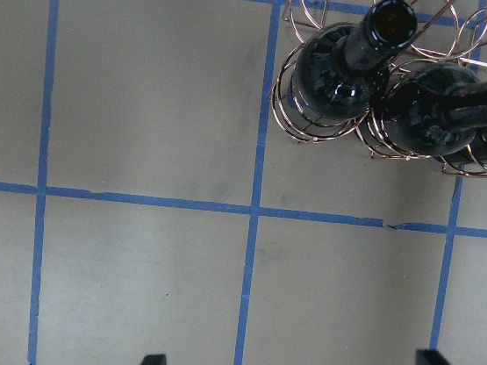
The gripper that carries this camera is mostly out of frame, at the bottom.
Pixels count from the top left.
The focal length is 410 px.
**Give the two-axis move, ignoring depth, that centers the gripper on the wine @ (340, 74).**
4.4 centimeters to the right, 14.1 centimeters up

**Is the gripper going to be short of the wine @ (340, 74) even after moving 8.7 centimeters in the direction it points?**
yes

